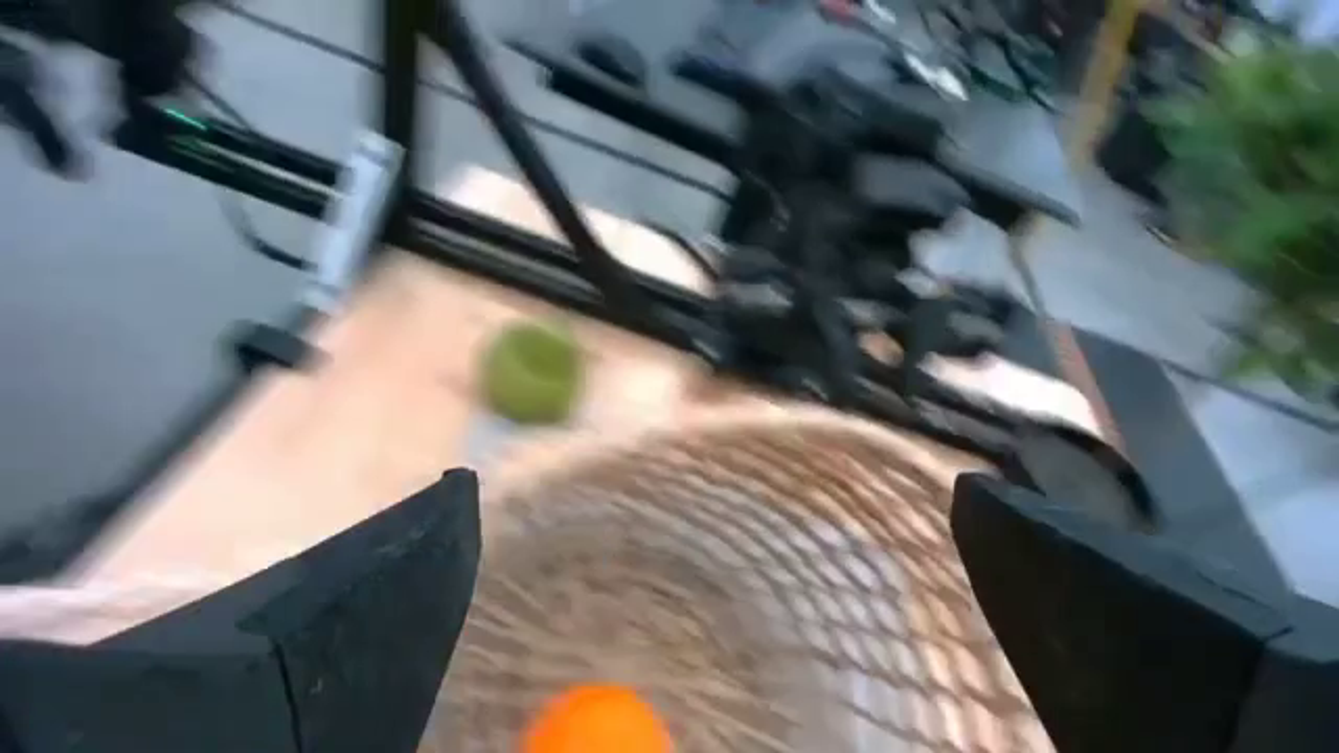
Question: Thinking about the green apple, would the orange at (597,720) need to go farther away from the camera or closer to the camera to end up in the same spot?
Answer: farther

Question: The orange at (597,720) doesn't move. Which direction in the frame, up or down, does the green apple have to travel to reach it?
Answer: down

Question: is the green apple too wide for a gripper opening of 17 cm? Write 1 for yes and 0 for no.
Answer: 0

